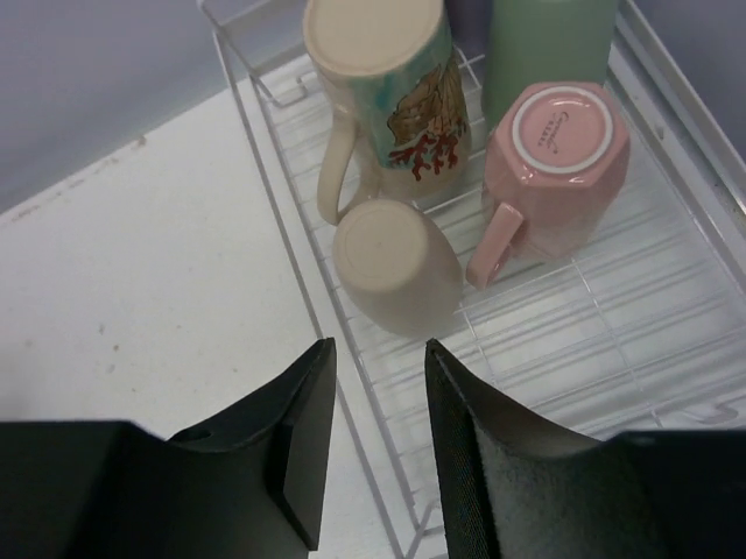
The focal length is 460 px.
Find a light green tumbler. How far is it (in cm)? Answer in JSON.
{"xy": [549, 41], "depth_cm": 24.5}
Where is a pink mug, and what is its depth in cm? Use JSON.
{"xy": [560, 151], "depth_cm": 22.5}
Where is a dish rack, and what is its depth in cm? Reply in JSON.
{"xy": [653, 303], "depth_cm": 34.4}
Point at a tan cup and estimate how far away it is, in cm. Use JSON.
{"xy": [396, 262], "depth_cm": 24.0}
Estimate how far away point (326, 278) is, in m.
0.406
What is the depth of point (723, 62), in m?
0.359
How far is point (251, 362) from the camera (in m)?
0.408
